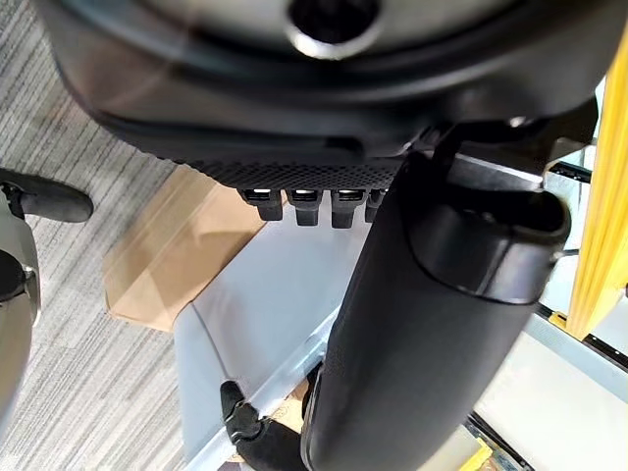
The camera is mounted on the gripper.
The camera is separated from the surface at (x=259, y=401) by 29.1 centimetres.
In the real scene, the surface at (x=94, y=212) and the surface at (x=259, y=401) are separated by 49.4 centimetres, point to point.
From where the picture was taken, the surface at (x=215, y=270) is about 52.5 centimetres away.
